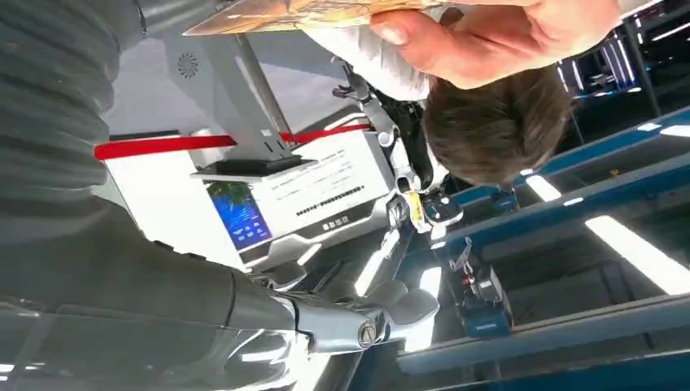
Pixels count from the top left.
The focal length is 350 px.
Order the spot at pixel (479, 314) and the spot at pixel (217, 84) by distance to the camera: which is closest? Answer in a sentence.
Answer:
The spot at pixel (217, 84) is nearer.
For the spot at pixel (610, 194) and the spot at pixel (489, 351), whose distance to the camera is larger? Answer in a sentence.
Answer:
The more distant is the spot at pixel (610, 194).
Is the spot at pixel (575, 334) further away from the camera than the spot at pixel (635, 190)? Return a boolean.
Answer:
False
